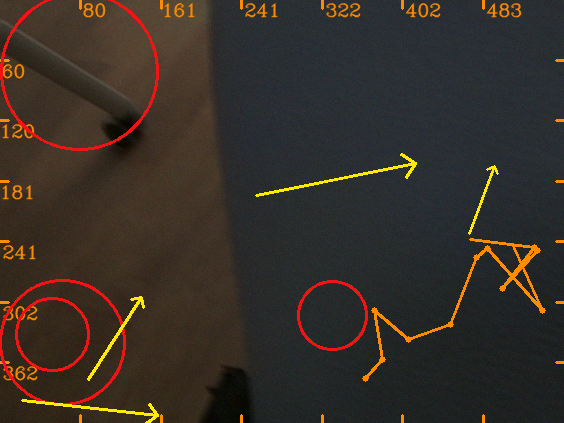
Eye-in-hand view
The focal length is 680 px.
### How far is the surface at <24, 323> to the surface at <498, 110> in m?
0.809m

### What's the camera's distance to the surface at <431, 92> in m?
0.066m

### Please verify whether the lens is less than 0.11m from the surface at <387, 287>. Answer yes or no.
yes

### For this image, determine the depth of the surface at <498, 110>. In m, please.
0.064m

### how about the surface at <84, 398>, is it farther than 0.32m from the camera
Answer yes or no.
yes

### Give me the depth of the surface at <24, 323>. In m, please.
0.789m

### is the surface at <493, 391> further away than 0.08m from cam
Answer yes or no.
no

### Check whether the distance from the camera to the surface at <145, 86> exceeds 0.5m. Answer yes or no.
yes

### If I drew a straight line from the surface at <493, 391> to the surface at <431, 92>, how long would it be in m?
0.028m

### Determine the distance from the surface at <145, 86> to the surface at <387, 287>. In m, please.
1.068m

